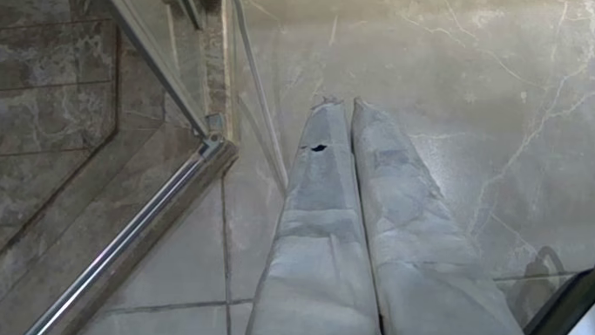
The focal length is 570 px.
In this picture, how far from the camera is the point at (66, 51)? Answer in a sentence.

The point at (66, 51) sits about 61.5cm away.

how far apart the point at (26, 51) and the point at (21, 275)
Answer in a sentence.

My estimate is 24.2cm.

What depth does the camera see the point at (86, 94) at? Tell me briefly.

Somewhere near 60.4cm.

How much distance separates the camera from the point at (26, 51)? Answer in a sentence.

The camera is 61.2cm from the point at (26, 51).

Of the point at (500, 75) and the point at (72, 331), which one is farther from the camera? Tell me briefly.

The point at (500, 75).

depth of the point at (577, 259)
Tell me briefly.

Maybe 60.3cm.

